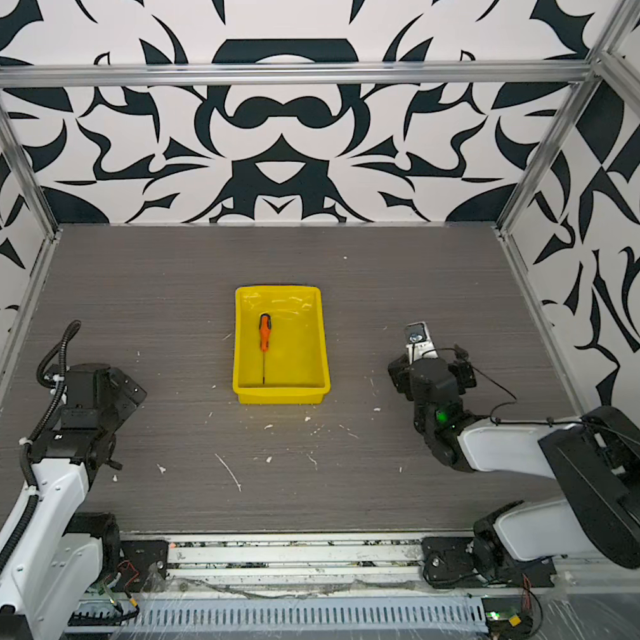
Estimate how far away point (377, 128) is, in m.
1.08
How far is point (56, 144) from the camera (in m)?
1.10
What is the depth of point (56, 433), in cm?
61.5
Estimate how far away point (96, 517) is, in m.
0.68
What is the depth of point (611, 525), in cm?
44.2
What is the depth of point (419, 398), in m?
0.74
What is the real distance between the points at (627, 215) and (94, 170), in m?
1.11
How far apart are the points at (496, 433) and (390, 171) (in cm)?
72.2
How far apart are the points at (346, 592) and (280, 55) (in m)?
0.94
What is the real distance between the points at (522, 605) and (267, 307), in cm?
66.8
